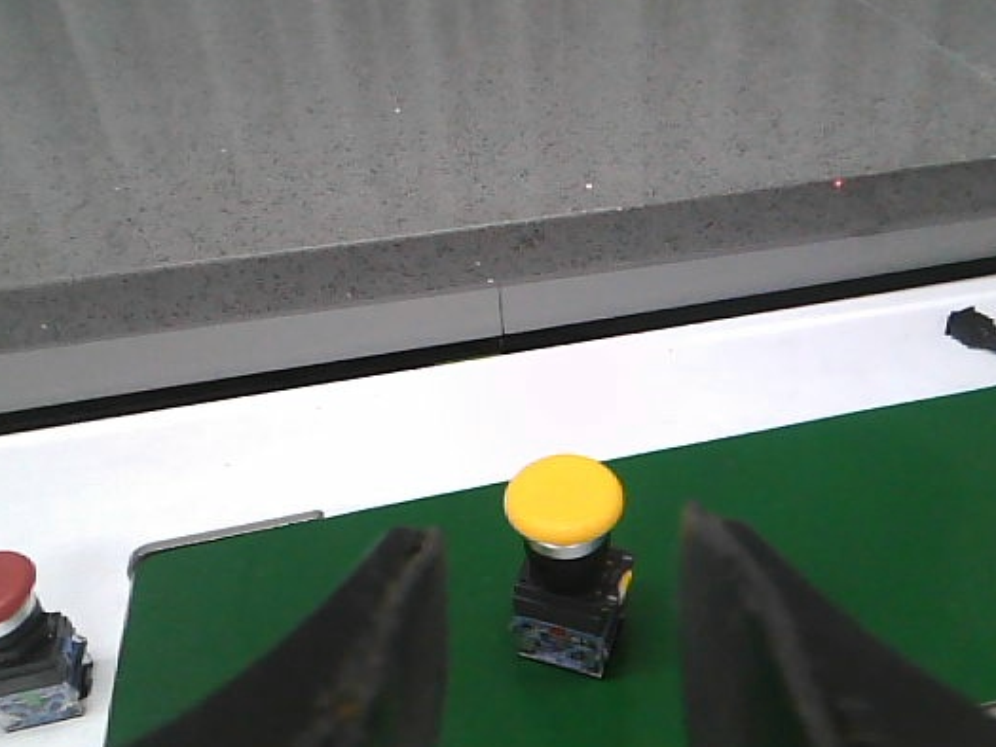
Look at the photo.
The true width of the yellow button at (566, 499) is 3.8 centimeters.
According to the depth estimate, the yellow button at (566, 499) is 29.6 centimeters from the camera.
